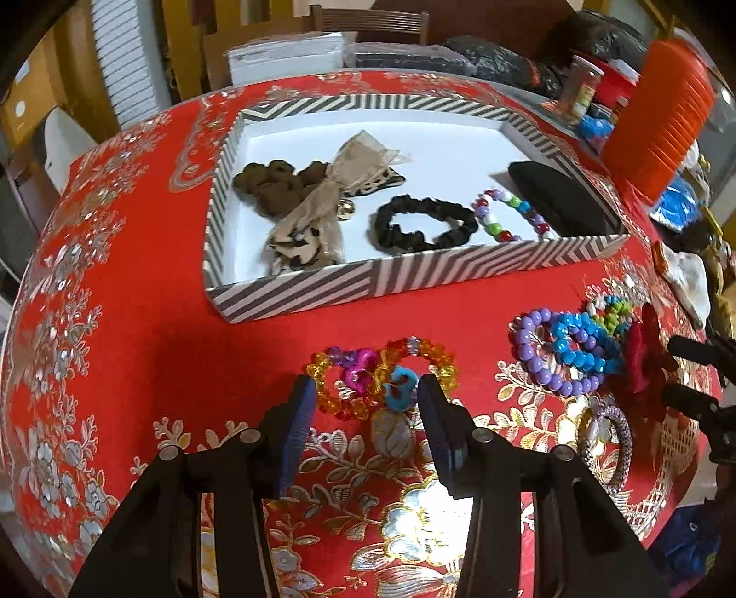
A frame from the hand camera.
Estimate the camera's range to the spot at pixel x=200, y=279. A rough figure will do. approx. 16 centimetres
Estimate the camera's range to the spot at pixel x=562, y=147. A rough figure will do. approx. 32 centimetres
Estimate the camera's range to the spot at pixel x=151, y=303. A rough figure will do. approx. 15 centimetres
